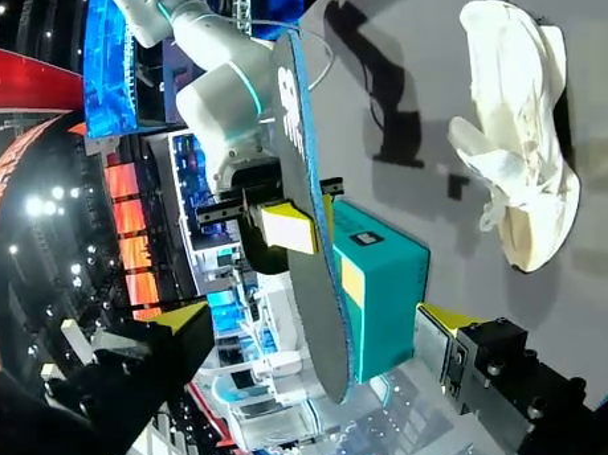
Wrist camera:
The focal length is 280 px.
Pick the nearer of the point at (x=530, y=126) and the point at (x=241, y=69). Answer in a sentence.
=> It's the point at (x=530, y=126).
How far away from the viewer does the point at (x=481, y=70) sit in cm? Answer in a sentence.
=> The point at (x=481, y=70) sits about 20.3 cm away.
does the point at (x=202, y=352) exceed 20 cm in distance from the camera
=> no
